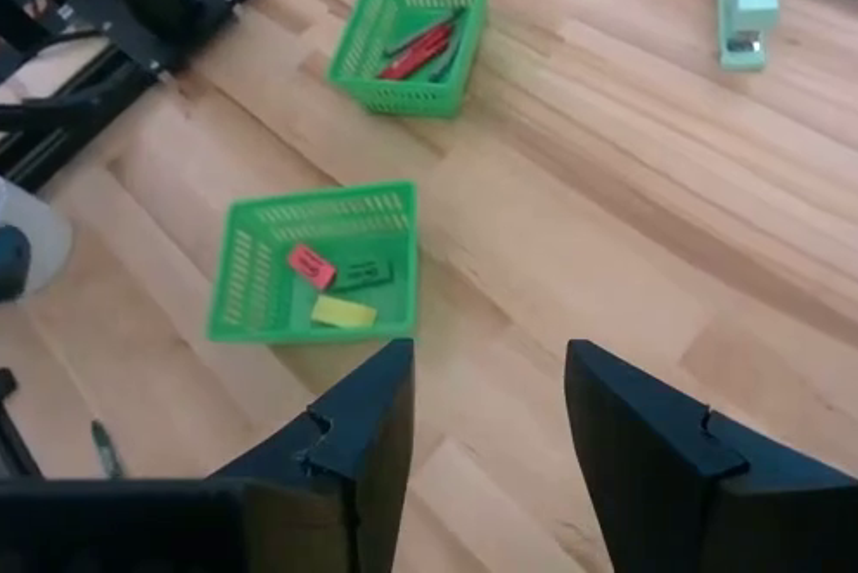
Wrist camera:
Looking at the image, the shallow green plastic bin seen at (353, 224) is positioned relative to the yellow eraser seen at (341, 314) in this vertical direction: up.
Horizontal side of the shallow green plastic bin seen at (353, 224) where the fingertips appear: right
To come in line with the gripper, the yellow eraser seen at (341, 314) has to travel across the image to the right.
